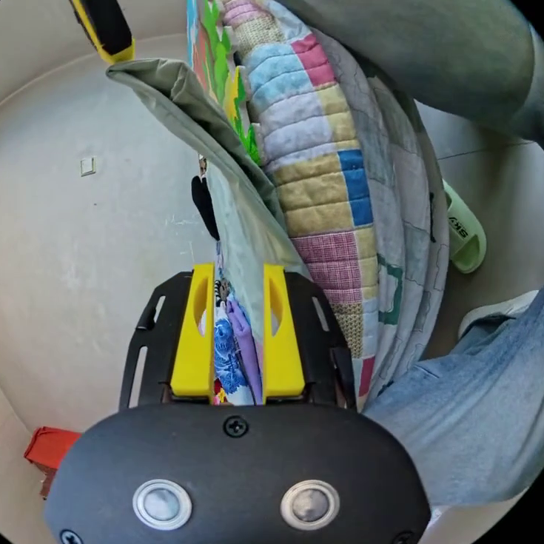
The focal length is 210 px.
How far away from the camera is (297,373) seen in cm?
6.9

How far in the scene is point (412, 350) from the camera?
25.7cm

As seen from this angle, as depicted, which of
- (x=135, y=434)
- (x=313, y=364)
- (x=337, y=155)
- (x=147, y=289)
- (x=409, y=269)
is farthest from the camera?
(x=147, y=289)

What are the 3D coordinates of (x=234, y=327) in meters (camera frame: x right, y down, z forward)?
(-0.081, 0.123, 0.448)

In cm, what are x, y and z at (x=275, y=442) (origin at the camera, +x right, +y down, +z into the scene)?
(0.3, 4.4, 4.4)

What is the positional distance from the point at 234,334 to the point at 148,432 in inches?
16.10

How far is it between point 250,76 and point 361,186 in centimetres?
13.9

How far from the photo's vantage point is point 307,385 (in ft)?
0.220

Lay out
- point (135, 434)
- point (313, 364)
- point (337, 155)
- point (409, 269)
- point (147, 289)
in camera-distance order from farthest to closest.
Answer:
point (147, 289) → point (409, 269) → point (337, 155) → point (313, 364) → point (135, 434)

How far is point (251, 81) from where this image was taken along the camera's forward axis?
0.140 meters

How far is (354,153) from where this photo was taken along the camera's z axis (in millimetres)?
139

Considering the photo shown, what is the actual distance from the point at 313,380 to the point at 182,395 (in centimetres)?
4.5

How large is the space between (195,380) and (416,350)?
1.037 feet

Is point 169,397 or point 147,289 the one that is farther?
point 147,289

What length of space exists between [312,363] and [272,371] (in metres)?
0.015

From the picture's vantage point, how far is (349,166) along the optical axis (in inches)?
5.55

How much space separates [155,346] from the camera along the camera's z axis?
0.225 feet

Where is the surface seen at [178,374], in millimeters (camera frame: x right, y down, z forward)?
(-31, 36, 62)

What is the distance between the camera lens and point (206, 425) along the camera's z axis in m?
0.045

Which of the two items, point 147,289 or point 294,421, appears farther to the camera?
point 147,289

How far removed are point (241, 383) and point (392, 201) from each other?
429 mm

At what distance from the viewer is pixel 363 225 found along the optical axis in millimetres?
151

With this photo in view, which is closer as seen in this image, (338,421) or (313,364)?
(338,421)
